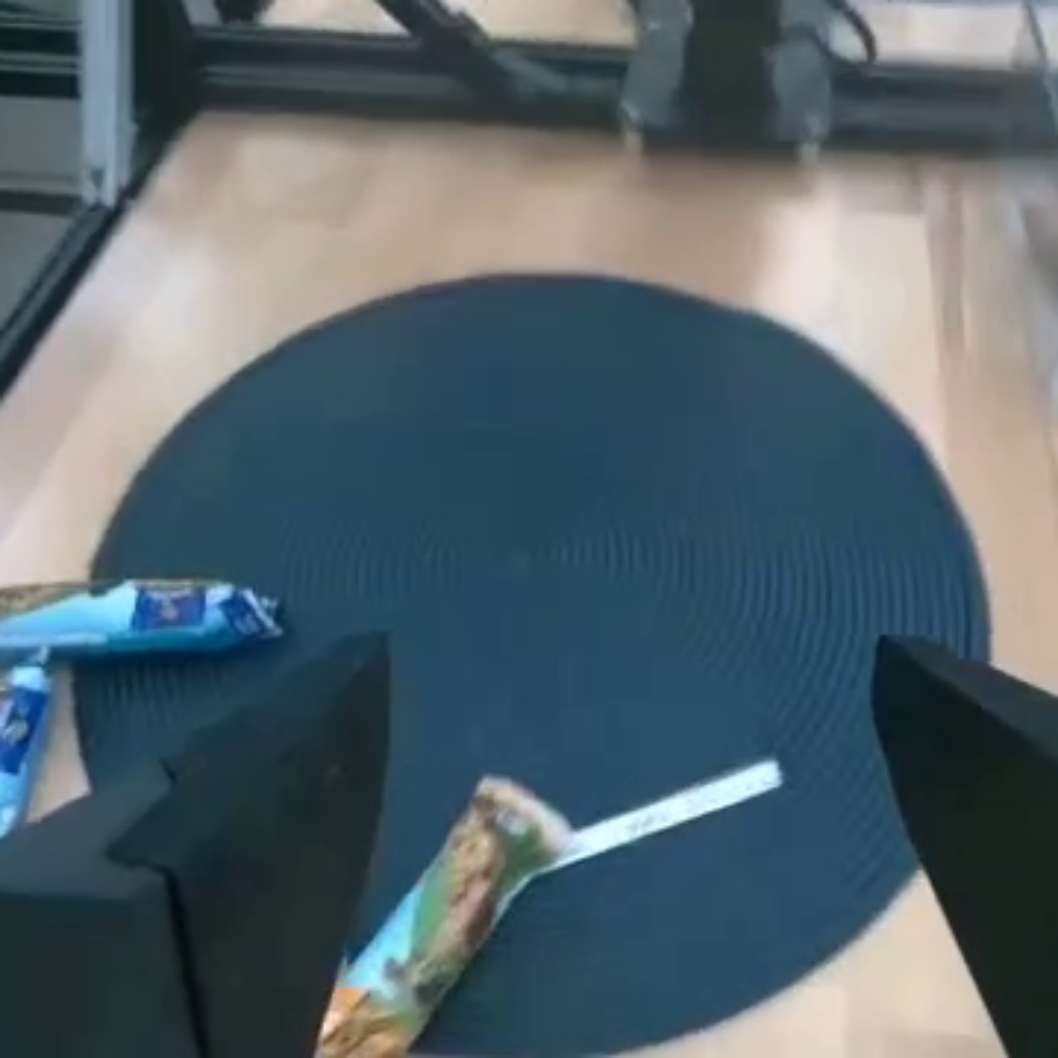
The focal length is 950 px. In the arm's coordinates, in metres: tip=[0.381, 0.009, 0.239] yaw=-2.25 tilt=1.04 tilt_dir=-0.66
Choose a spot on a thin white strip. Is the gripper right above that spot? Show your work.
Thin white strip: at (745, 783)
Spot straight below the gripper: below the picture
Error right in the picture ≈ 0.051 m
Error up in the picture ≈ 0.093 m
Picture right, in the arm's axes = (cos(yaw), sin(yaw)) = (cos(-2.25), sin(-2.25)) = (-0.628, -0.778)
Picture up, in the arm's axes = (-sin(yaw), cos(yaw)) = (0.778, -0.628)
Move = error right × picture right + error up × picture up = 0.051 × (-0.628, -0.778) + 0.093 × (0.778, -0.628) = (0.040, -0.098) m
Target = tip + move = (0.381, 0.009) + (0.040, -0.098) = (0.421, -0.089) m
Distance to move = √(0.040² + (-0.098)²) = 0.106 m
Lined up (within 0.02 m)? 0.106 ≥ 0.02, so no
